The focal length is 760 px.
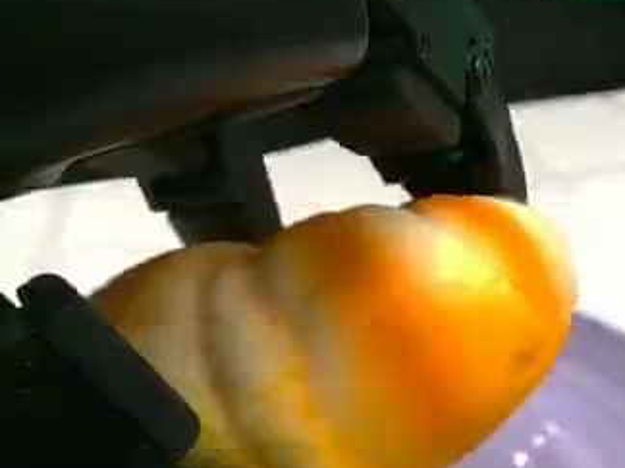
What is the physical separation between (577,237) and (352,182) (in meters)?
0.129

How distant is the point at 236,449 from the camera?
9.7cm

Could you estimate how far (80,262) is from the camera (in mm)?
369

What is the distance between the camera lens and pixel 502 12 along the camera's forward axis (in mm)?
464

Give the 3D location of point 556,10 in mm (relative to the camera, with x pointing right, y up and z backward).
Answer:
(151, 139, -464)

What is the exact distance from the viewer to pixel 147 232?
392 mm

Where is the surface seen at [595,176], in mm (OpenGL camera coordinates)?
(150, 31, -393)

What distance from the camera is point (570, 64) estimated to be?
0.480m

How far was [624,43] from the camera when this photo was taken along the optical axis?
475 millimetres

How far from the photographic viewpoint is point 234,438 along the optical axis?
0.317ft

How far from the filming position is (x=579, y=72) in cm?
48.3

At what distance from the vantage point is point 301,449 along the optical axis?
0.325 ft

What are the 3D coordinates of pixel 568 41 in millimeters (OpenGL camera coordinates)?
(162, 122, -473)
